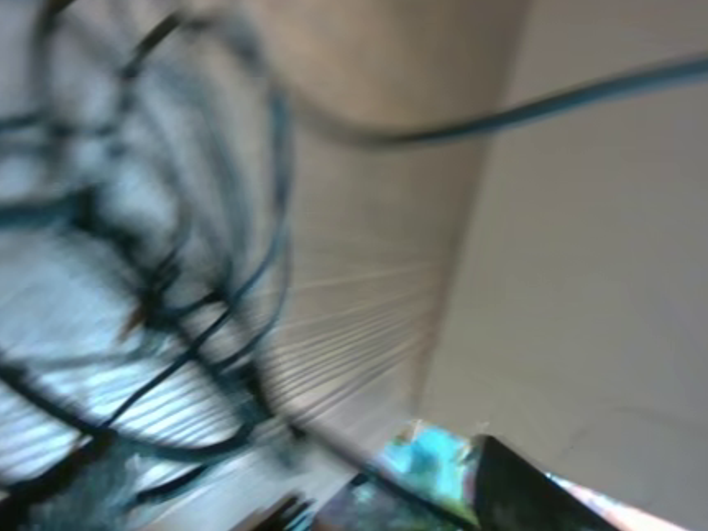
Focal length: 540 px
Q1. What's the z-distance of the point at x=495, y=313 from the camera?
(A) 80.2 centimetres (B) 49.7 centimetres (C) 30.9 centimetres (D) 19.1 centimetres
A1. A

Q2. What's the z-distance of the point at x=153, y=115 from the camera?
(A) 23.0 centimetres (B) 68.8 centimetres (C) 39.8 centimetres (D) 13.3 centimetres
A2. A

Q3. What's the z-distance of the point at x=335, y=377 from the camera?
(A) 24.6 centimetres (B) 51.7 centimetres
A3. B

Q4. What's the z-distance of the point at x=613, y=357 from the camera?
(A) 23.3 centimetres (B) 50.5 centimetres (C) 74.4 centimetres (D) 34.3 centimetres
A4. C

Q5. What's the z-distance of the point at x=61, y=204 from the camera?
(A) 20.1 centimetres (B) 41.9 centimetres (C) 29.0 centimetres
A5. A

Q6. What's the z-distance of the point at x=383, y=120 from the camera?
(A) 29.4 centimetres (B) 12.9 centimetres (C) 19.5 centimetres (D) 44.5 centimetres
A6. D

